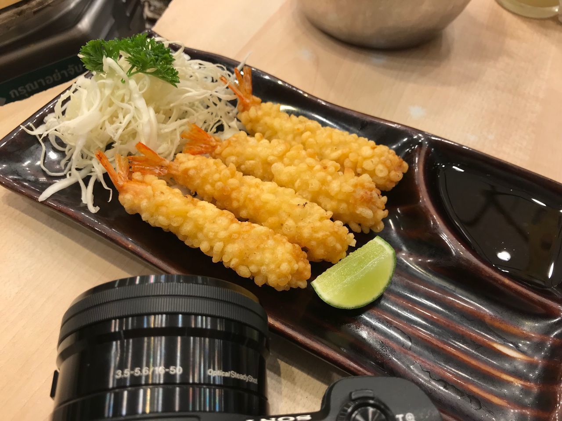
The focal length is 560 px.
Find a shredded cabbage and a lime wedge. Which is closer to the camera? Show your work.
Shredded cabbage: pixel (130, 118), depth ≈ 28.6 cm
Lime wedge: pixel (358, 276), depth ≈ 24.7 cm
Comparison: 24.7 < 28.6
Closer: lime wedge
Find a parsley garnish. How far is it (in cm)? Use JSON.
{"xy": [135, 56], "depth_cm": 27.9}
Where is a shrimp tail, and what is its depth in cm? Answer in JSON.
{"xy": [242, 88], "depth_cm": 29.9}
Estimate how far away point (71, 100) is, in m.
0.29
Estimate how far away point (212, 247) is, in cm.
24.9
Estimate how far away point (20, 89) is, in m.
0.35
